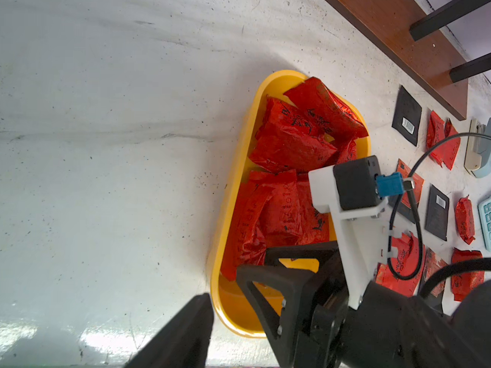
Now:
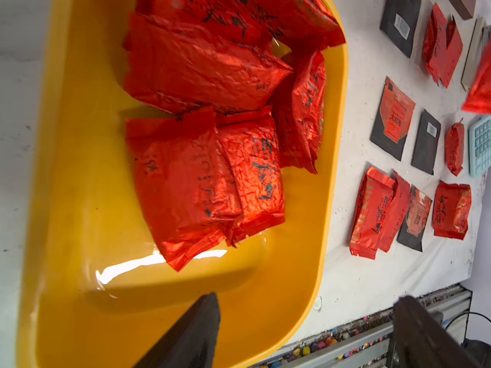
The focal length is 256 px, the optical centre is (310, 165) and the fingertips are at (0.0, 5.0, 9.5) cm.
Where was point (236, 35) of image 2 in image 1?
[308, 131]
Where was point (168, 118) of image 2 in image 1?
[270, 173]
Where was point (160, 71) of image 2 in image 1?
[270, 149]
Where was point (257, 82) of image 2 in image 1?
[318, 155]
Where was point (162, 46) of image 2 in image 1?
[277, 136]
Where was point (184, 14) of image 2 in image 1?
[283, 121]
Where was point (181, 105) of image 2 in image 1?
[277, 167]
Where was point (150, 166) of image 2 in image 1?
[259, 197]
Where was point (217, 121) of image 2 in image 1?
[293, 177]
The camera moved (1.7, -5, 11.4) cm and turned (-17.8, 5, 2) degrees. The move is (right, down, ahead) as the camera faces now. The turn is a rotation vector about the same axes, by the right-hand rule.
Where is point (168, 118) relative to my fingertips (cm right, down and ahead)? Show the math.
Match in image 1: (270, 173)
Lens distortion: small
Without the rotation = (270, 173) rotated by (17.8, -5, -2) degrees = (243, 93)
Parallax in x = 243 − 168 = 75 px
Pixels from centre = 243 − 310 = -67 px
Depth = (focal length × move right − pixels from centre × move ahead) / parallax = (256 × 1.7 − (-67) × 11.4) / 75 = (435.2 − (-763.8)) / 75 = 1199 / 75 = 16.0 cm
Right of the camera = (x − centre x) × depth / focal length = (168 − 310) × 16.0 / 256 = -8.9 cm
Down from the camera = (y − centre y) × depth / focal length = (118 − 165) × 16.0 / 256 = -2.9 cm
From the fingertips = (right, down, depth) − fingertips = (-8.9, -2.9, 16.0) − (0.0, 5.0, 9.5) = (-8.9, -7.9, 6.5) cm
Between the fingers? no
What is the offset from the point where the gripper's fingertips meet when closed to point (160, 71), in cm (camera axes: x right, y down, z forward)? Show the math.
Match in image 1: (270, 149)
Lens distortion: small
Without the rotation = (270, 149) rotated by (17.8, -5, -2) degrees = (241, 66)
Parallax in x = 241 − 160 = 81 px
Pixels from centre = 241 − 310 = -69 px
Depth = (focal length × move right − pixels from centre × move ahead) / parallax = (256 × 1.7 − (-69) × 11.4) / 81 = (435.2 − (-786.6)) / 81 = 1221.8 / 81 = 15.1 cm
Right of the camera ≈ -8.8 cm
Down from the camera ≈ -5.2 cm
From the fingertips = (right, down, depth) − fingertips = (-8.8, -5.2, 15.1) − (0.0, 5.0, 9.5) = (-8.8, -10.2, 5.6) cm
Between the fingers? no
